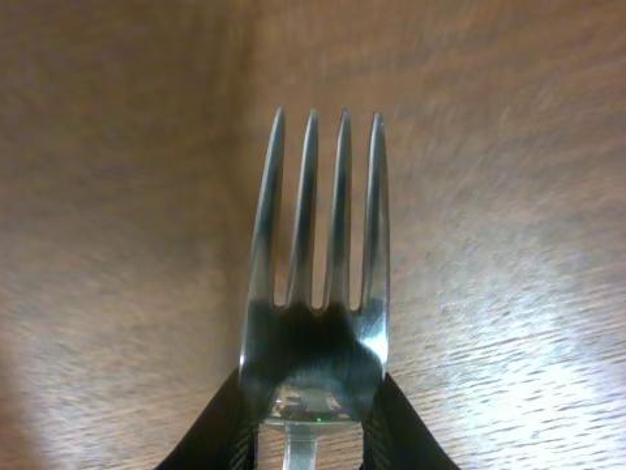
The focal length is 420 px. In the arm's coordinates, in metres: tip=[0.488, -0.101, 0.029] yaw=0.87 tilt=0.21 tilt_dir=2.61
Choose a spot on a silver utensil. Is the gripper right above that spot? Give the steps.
Silver utensil: pixel (314, 350)
Going straight down, the gripper lands at: (305, 388)
Offset right in the image ≈ 0.003 m
Offset up in the image ≈ 0.015 m
Image right, in the arm's axes = (cos(yaw), sin(yaw)) = (cos(0.87), sin(0.87)) = (0.645, 0.764)
Image up, in the arm's axes = (-sin(yaw), cos(yaw)) = (-0.764, 0.645)
Move = offset right × image right + offset up × image up = 0.003 × (0.645, 0.764) + 0.015 × (-0.764, 0.645) = (-0.010, 0.012) m
Goal = tip + move = (0.488, -0.101) + (-0.010, 0.012) = (0.478, -0.089) m
Length of the move = √((-0.010)² + 0.012²) = 0.016 m
Lined up (within 0.02 m)? 0.016 < 0.02, so yes
